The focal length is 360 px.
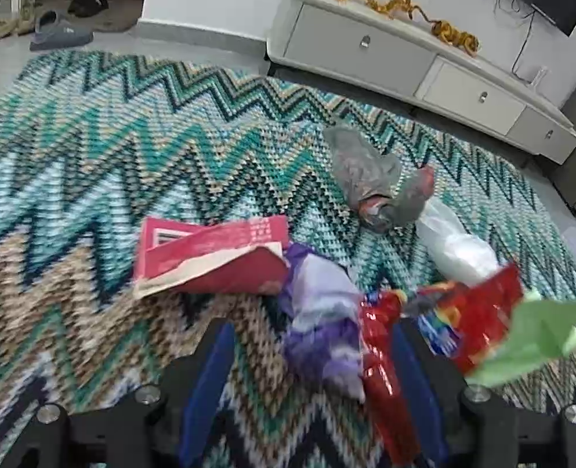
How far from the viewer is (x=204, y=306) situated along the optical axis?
164 mm

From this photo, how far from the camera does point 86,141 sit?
0.208 m

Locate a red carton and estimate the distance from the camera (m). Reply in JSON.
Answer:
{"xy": [208, 255], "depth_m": 0.147}

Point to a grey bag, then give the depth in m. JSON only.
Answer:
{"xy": [364, 171], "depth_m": 0.235}

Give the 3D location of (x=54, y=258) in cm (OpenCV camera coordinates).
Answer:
(-11.8, 1.2, 15.1)

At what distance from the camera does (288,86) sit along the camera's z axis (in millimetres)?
330

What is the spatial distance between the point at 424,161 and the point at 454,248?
0.449 feet

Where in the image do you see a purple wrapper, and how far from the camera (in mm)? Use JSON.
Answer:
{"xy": [318, 316], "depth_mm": 135}

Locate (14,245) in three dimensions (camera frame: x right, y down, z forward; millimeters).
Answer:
(-145, 6, 147)

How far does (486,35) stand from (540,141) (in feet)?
2.175

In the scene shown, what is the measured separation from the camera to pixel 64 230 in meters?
0.164

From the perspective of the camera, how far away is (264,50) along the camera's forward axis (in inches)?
58.40

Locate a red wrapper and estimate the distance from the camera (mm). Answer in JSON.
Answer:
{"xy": [384, 396], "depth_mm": 133}

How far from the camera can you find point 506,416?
60 millimetres

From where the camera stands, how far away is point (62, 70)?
254 mm

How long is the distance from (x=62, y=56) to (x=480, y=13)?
5.908ft

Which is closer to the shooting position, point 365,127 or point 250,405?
point 250,405

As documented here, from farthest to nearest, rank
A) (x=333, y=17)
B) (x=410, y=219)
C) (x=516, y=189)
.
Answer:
(x=333, y=17), (x=516, y=189), (x=410, y=219)

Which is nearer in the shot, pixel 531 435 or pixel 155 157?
pixel 531 435

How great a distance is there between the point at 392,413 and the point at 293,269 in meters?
0.078

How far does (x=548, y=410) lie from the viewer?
170mm
